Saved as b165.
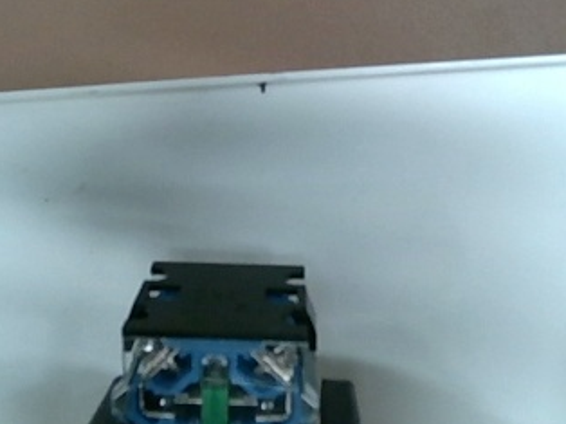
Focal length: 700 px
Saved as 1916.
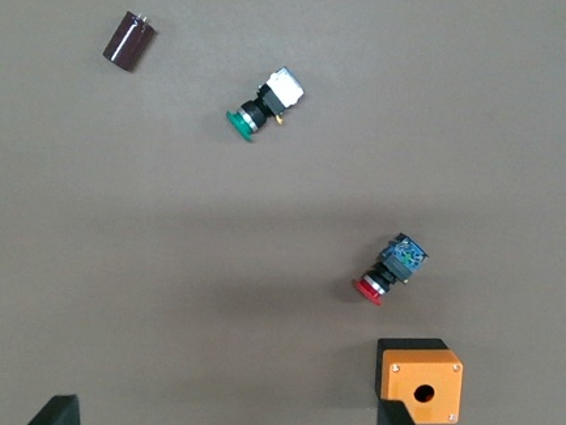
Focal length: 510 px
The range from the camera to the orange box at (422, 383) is 0.529 meters.
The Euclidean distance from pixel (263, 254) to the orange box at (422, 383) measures 0.217 meters.
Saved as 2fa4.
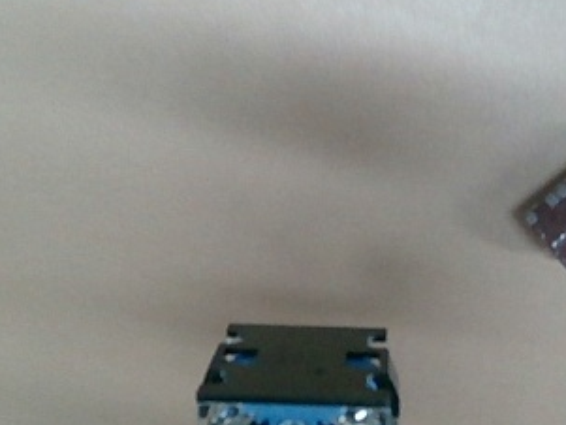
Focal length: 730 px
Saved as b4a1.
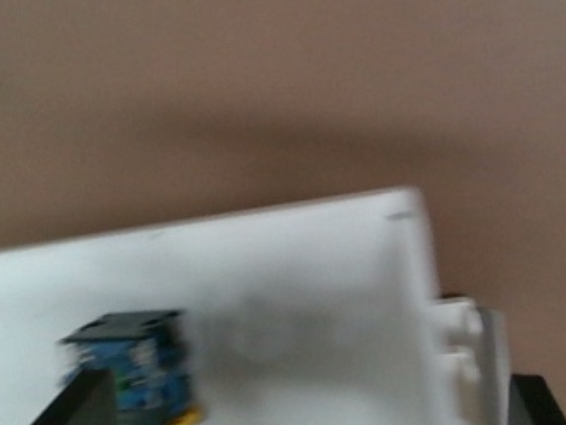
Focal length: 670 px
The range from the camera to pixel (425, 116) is 0.423 meters.
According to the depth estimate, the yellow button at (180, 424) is 0.254 meters from the camera.
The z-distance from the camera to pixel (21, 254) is 0.283 meters.
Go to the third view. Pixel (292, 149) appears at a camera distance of 0.303 meters.
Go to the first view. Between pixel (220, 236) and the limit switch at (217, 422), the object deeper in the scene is pixel (220, 236).
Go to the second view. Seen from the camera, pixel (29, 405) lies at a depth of 0.590 meters.
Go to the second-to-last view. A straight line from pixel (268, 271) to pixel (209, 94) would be 0.079 meters long.
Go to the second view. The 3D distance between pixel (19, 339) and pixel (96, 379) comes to 0.101 meters.
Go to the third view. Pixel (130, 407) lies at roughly 0.342 meters from the camera.
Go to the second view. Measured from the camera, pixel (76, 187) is 0.546 meters away.
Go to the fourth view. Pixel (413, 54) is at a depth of 0.415 meters.
